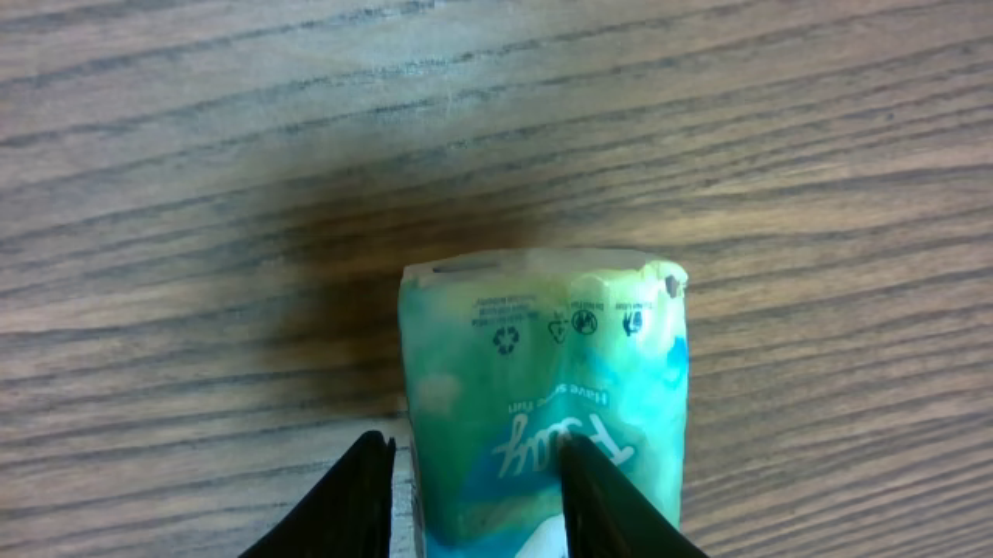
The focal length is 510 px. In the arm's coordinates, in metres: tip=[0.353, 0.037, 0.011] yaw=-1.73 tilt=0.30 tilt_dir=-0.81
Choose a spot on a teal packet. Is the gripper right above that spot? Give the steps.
Teal packet: at (543, 327)
Spot straight below the gripper: (490, 461)
Offset right in the picture ≈ 0.007 m
Offset up in the picture ≈ 0.028 m
Picture right, in the arm's axes = (cos(yaw), sin(yaw)) = (cos(-1.73), sin(-1.73)) = (-0.159, -0.987)
Picture up, in the arm's axes = (-sin(yaw), cos(yaw)) = (0.987, -0.159)
Move = offset right × picture right + offset up × picture up = 0.007 × (-0.159, -0.987) + 0.028 × (0.987, -0.159) = (0.027, -0.011) m
Goal = tip + move = (0.353, 0.037) + (0.027, -0.011) = (0.380, 0.026) m
Length of the move = √(0.027² + (-0.011)²) = 0.029 m
Lined up (within 0.02 m)? 0.029 ≥ 0.02, so no
